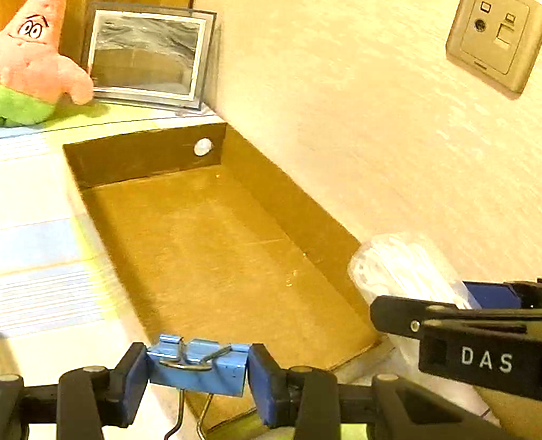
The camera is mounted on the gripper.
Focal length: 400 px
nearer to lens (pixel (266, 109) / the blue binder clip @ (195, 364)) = blue binder clip @ (195, 364)
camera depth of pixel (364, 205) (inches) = 17.9
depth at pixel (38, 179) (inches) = 17.0
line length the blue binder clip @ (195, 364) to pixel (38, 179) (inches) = 16.3
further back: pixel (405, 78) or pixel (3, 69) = pixel (3, 69)
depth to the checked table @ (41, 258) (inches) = 13.3
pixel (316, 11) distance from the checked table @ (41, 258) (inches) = 16.9
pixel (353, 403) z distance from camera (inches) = 3.7
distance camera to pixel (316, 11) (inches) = 17.7
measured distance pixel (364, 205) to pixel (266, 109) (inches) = 8.6
